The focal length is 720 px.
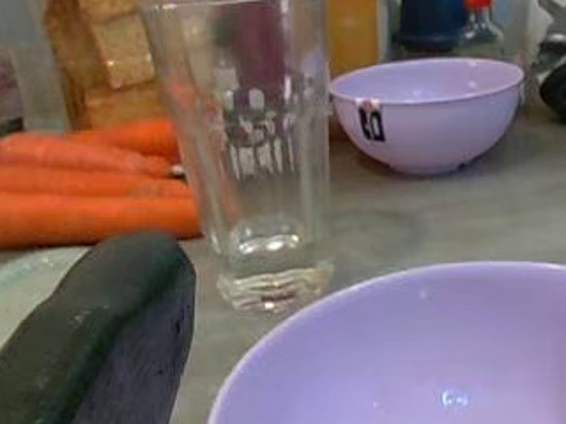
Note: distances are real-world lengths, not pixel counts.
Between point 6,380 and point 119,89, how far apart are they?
1.827 feet

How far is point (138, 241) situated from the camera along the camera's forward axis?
97 mm

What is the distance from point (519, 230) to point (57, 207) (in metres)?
0.273

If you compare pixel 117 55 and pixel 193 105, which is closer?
pixel 193 105

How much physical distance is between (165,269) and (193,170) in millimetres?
246

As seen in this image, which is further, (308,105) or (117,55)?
(117,55)

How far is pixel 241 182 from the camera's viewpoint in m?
0.329

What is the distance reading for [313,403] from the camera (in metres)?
0.206

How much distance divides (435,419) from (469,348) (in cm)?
2.5

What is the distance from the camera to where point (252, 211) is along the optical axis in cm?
33.6

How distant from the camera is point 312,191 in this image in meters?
0.344

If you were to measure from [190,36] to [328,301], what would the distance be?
0.131m

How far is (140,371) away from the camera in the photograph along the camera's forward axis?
8.0cm

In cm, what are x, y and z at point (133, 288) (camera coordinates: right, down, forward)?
(-1.6, 0.9, 8.2)

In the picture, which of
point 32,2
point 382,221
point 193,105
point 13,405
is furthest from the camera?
point 32,2

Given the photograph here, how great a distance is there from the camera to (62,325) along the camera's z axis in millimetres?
74

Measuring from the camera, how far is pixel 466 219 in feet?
1.375

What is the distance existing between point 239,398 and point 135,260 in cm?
10.7

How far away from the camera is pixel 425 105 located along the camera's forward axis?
0.446m

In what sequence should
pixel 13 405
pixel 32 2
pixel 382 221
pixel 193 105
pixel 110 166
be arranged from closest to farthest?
pixel 13 405 < pixel 193 105 < pixel 382 221 < pixel 110 166 < pixel 32 2

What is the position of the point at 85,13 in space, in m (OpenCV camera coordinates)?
(-0.148, -0.152, 0.580)

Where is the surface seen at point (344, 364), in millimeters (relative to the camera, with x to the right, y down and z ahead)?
(19, 47, 217)

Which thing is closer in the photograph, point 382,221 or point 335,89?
point 382,221
